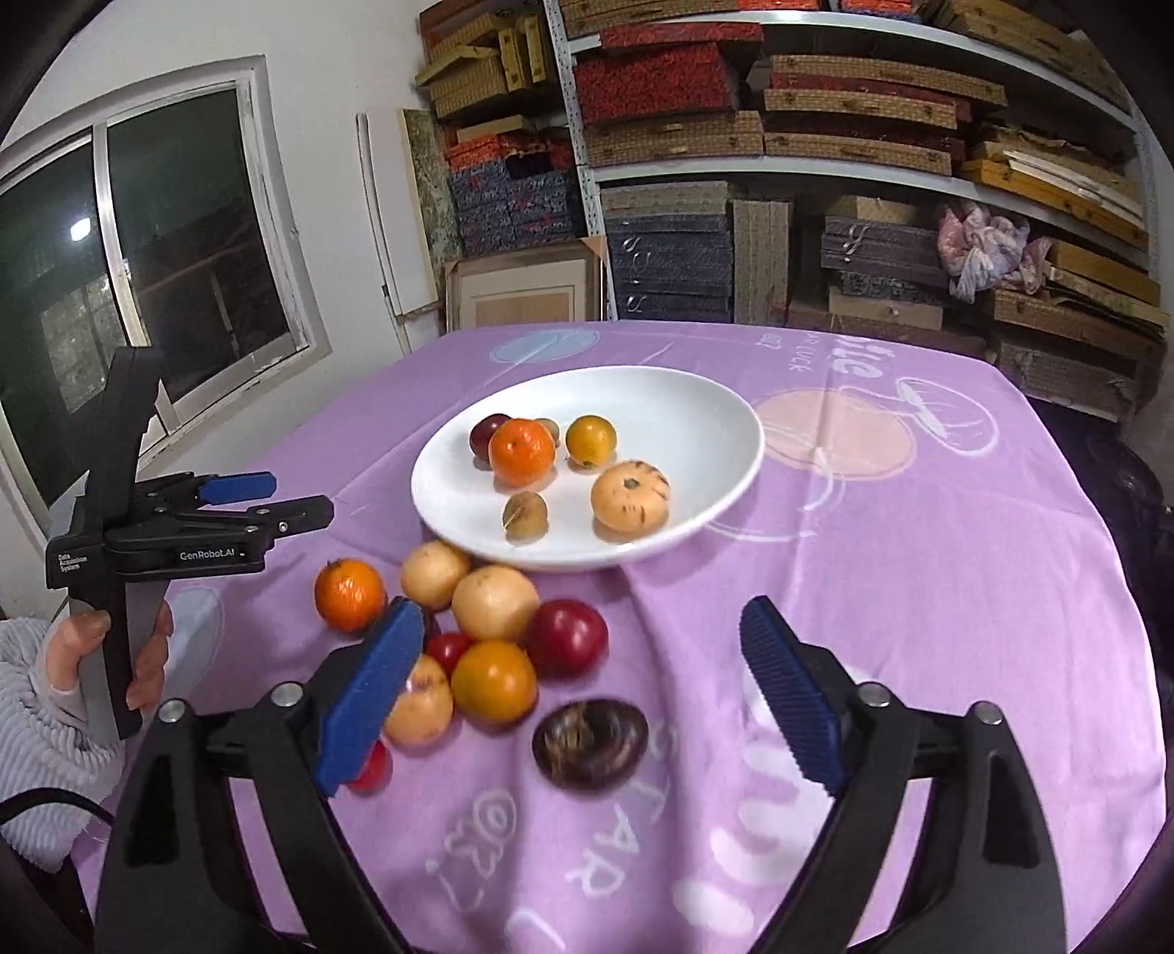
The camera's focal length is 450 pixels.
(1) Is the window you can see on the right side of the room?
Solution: No, the window is on the left side of the room.
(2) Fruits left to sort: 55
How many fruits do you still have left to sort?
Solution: You have 55 fruits left to sort.
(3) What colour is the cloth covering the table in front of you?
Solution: Light purple
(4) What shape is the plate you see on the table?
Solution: The plate is round, though it looks oval from this angle.
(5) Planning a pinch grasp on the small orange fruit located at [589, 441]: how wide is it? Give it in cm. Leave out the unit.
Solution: 3.7
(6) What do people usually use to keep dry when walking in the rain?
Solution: An umbrella
